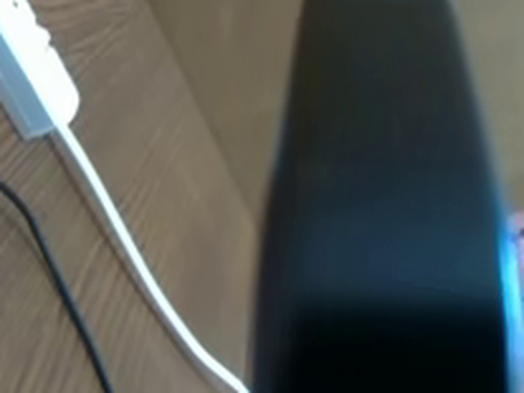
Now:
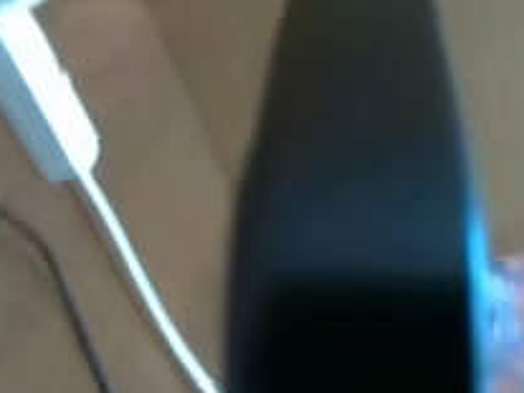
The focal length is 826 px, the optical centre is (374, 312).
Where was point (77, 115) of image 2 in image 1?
[55, 67]
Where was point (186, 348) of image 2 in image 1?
[174, 310]
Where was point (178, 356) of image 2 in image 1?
[166, 317]
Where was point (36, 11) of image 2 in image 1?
out of view
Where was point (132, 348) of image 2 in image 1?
[119, 310]
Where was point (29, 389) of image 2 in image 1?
[11, 351]
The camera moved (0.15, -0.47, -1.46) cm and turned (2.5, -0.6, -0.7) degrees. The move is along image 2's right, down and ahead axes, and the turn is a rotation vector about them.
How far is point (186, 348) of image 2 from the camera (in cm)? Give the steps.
Match in image 1: (174, 310)
Lens distortion: small
With the camera's turn undone = (174, 310) rotated by (-2.5, 0.6, 0.7) degrees = (183, 344)
Shift in y = 344 - 348 = -4 px, too small to triangulate
Depth ≈ 64.5 cm
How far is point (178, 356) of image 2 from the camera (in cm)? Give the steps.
Match in image 1: (166, 317)
Lens distortion: small
With the camera's turn undone = (166, 317) rotated by (-2.5, 0.6, 0.7) degrees = (175, 351)
Shift in y = 351 - 356 = -5 px, too small to triangulate
Depth ≈ 63.7 cm
